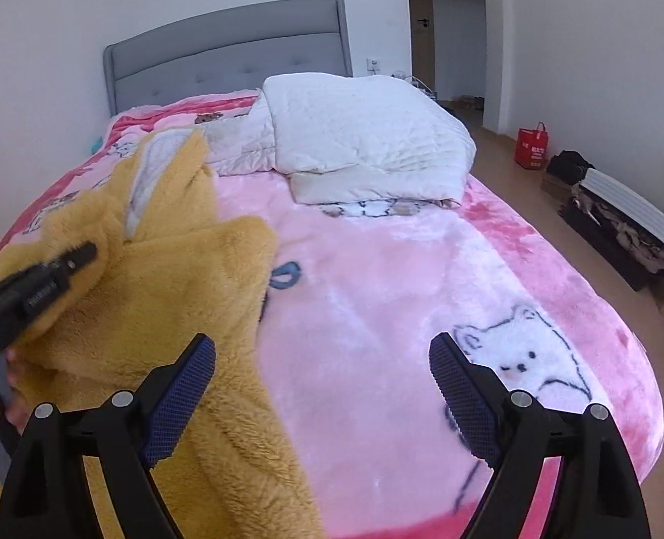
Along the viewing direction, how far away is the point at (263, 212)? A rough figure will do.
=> 51 cm.
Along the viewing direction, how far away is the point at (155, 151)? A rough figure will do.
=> 50 cm.
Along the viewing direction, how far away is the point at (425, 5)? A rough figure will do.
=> 254 cm.
